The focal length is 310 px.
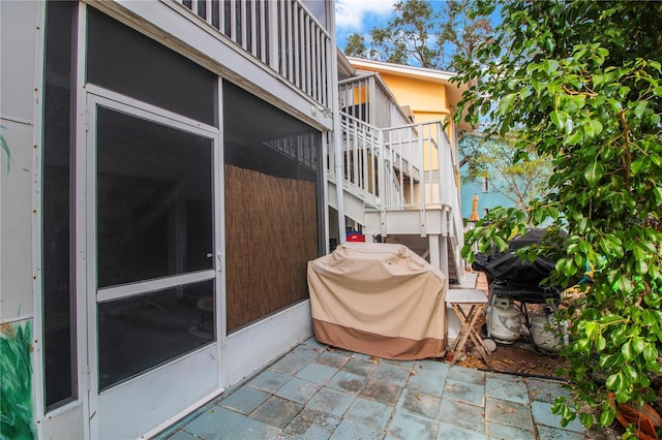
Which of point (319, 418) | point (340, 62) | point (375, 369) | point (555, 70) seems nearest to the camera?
point (555, 70)

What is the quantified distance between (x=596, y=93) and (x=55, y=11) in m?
2.64

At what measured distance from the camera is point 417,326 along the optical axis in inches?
121

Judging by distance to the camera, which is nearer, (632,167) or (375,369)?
(632,167)

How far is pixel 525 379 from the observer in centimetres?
276

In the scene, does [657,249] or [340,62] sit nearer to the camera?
[657,249]

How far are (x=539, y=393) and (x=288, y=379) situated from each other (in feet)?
6.86

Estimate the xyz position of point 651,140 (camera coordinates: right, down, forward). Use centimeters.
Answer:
(135, -33, 131)

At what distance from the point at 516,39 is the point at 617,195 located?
1.18 meters

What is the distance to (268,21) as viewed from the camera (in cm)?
325

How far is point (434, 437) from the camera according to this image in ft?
6.76

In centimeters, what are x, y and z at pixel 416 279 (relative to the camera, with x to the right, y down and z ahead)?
(84, 59, 309)

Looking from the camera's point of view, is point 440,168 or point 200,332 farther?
point 440,168

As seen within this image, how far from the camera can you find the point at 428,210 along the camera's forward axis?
4012 mm

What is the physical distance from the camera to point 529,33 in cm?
187

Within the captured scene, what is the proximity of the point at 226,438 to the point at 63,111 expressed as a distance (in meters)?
2.18

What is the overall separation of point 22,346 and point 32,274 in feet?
1.10

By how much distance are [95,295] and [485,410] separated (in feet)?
8.96

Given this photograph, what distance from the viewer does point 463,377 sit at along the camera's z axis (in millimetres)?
2809

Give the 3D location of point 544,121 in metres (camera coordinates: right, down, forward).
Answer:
(1.29, -0.60, 1.89)

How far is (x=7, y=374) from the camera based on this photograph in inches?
55.6

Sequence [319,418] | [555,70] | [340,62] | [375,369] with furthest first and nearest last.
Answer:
[340,62], [375,369], [319,418], [555,70]

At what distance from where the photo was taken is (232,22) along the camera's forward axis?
8.96 feet
